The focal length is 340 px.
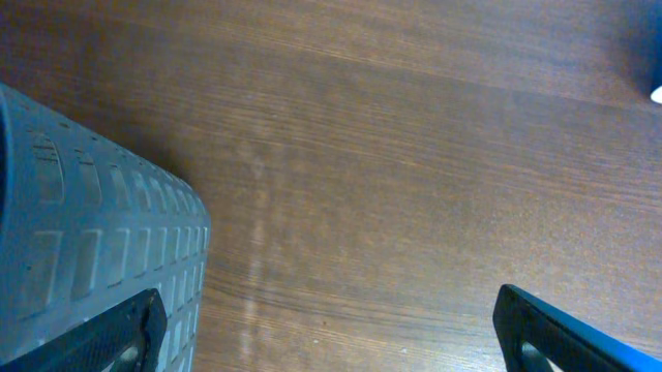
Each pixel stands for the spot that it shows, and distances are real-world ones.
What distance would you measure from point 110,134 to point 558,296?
1.642ft

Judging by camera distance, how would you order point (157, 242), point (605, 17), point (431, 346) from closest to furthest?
point (157, 242) < point (431, 346) < point (605, 17)

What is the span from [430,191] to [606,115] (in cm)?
20.7

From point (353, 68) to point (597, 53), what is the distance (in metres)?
0.266

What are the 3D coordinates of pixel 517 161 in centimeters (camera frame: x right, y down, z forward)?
(19.5, -2.7, 35.2)

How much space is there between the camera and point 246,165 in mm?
357

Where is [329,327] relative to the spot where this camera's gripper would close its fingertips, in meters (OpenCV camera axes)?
(-0.002, 0.108, 0.244)

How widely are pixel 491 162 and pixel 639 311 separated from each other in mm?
207

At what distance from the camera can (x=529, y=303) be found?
81 mm

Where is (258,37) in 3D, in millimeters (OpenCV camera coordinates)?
(-83, -165, 371)

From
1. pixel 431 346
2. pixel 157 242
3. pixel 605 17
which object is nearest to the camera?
pixel 157 242

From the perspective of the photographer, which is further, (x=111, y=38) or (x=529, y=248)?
(x=111, y=38)

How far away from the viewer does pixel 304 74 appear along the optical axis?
0.365 m

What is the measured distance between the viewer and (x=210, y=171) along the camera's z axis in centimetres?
35.7

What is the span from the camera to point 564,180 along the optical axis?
1.144 ft

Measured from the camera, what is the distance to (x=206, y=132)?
36.1 centimetres

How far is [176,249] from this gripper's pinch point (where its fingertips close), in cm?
17.9

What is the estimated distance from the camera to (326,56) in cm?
36.7

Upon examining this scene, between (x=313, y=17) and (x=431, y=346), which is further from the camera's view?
(x=313, y=17)

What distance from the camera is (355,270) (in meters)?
0.344

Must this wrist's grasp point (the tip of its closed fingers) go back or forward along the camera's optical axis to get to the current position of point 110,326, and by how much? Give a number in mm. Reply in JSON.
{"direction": "back", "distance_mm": 23}

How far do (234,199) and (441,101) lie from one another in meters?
0.244

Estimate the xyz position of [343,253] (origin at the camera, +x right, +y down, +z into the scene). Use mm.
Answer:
(11, 69, 346)

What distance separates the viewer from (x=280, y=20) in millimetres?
372

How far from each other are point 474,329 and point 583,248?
0.141m

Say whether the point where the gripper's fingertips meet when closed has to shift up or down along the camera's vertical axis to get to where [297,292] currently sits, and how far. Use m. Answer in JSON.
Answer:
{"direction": "down", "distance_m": 0.075}

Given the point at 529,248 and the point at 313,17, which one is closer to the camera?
the point at 529,248
